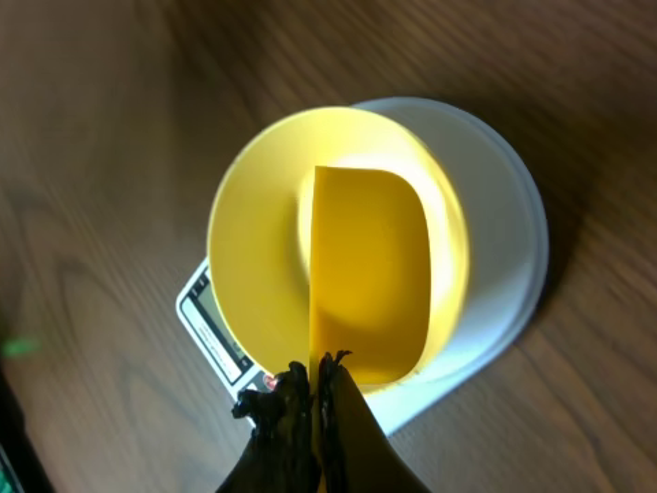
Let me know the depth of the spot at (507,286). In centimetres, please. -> 20 centimetres
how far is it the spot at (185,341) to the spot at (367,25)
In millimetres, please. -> 247 millimetres
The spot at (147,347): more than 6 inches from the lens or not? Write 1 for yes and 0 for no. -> 1
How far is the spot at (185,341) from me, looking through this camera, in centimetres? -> 32 centimetres
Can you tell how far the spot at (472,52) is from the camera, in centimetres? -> 24 centimetres
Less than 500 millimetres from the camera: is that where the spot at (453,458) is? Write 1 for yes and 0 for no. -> 1
